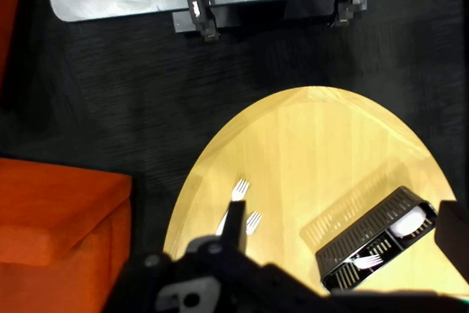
**Question:** If the gripper fingers can only open to 0.05 m, is the black cutlery holder at pixel 362,234 narrow enough to fit between them?
**Answer:** nope

**Question:** Which way sideways should the black cutlery holder at pixel 362,234 move so that it sits halfway across the photo horizontally?
**Answer:** left

